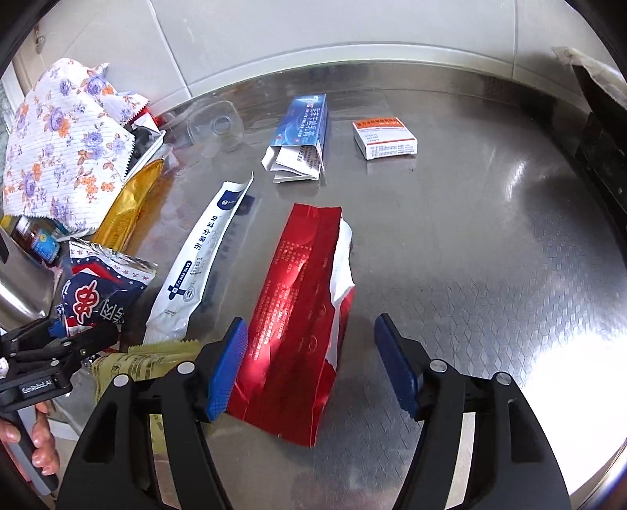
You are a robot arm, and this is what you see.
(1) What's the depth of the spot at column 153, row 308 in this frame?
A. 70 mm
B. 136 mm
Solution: B
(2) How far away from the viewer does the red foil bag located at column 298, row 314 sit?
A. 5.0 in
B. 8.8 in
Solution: A
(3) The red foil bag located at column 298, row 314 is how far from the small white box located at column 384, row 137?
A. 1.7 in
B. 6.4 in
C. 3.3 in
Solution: B
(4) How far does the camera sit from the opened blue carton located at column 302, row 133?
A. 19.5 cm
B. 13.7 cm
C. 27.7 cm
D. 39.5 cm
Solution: A
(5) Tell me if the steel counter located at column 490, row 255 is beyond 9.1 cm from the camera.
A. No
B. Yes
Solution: B
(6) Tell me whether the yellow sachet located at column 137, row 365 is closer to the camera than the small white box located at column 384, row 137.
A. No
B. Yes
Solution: B
